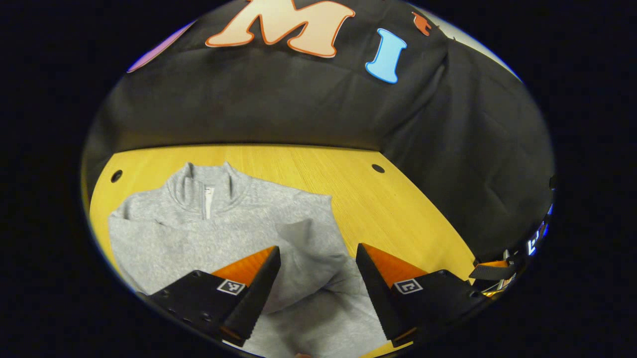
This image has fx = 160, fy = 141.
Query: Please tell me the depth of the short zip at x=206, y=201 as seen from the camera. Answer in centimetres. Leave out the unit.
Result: 24.9
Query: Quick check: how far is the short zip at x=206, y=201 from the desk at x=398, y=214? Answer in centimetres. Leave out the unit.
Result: 43.6
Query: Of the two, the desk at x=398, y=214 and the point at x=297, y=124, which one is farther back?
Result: point at x=297, y=124
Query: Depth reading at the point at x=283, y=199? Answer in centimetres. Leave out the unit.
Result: 29.7
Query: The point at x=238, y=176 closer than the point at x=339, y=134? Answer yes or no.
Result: yes
